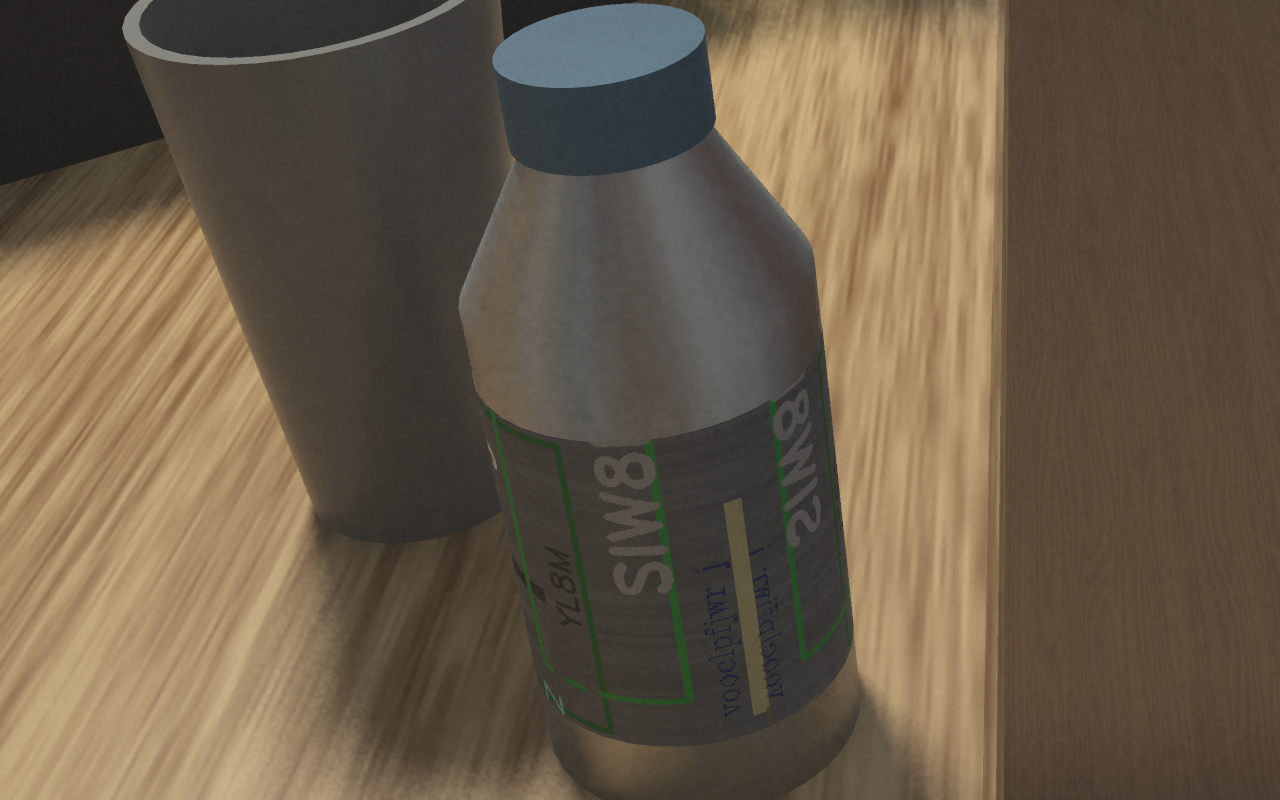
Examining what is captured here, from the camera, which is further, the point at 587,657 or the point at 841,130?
the point at 841,130

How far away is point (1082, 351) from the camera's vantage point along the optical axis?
2.135 meters

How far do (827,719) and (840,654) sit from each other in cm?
1.1

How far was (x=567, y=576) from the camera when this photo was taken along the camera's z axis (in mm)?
298

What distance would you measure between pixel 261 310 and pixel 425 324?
1.21 inches

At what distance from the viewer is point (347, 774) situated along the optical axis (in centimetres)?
33.7

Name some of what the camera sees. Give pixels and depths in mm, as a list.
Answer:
- cup (346, 229): 350 mm

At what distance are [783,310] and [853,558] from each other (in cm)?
10.0

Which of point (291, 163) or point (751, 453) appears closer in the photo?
point (751, 453)

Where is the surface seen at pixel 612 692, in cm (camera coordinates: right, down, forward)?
(-0.4, 4.5, 30.7)

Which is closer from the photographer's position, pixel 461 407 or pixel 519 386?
pixel 519 386

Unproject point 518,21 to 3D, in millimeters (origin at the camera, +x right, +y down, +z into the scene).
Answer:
(-38, -119, 622)

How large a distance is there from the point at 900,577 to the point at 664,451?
0.096 metres

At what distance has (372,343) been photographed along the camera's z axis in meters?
0.365

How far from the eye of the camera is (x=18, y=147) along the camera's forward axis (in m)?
0.576

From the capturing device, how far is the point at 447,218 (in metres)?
0.357

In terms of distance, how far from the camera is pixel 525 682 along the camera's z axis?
0.351m

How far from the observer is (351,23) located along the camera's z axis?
1.289 ft
